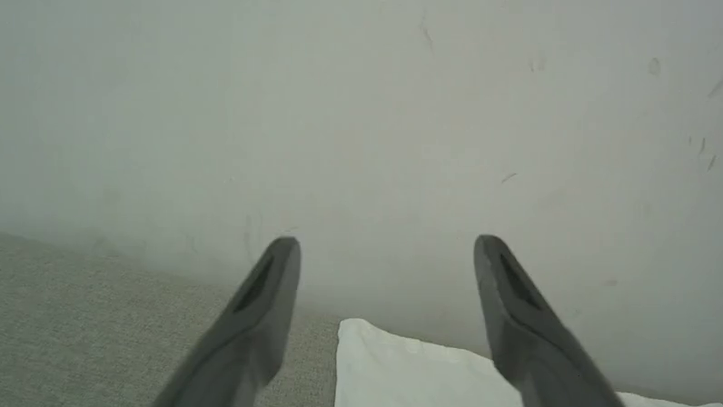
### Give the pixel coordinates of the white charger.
This image doesn't seem to have a white charger in it.

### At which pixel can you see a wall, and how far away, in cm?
408,50, 37.6 cm

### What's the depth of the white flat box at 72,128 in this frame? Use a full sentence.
I can't find the white flat box in this picture.

